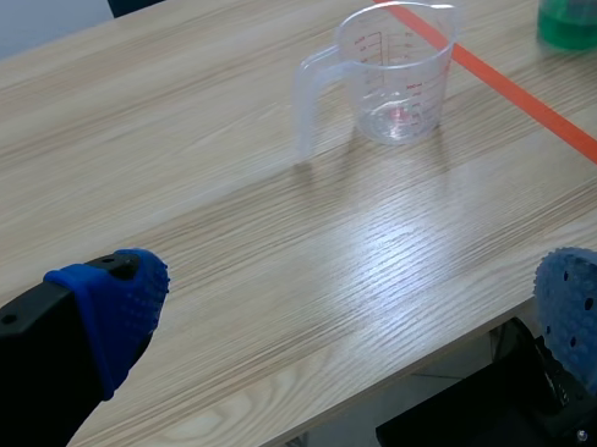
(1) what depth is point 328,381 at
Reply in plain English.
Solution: The z-distance from the camera to point 328,381 is 28.8 centimetres.
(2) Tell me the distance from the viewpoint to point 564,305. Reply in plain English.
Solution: Point 564,305 is at a depth of 10.0 centimetres.
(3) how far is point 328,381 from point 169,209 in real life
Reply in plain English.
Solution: The 3D distance between point 169,209 and point 328,381 comes to 20.3 centimetres.
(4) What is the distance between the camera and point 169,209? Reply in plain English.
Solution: Point 169,209 lies at roughly 40.5 centimetres from the camera.
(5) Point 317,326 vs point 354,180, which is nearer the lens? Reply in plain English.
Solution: Weighing point 317,326 against point 354,180 for camera distance, the nearer is point 317,326.
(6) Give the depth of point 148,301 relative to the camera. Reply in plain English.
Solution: Point 148,301 is at a depth of 10.1 centimetres.
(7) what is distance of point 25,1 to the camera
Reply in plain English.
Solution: The estimated depth of point 25,1 from the camera is 85.5 centimetres.
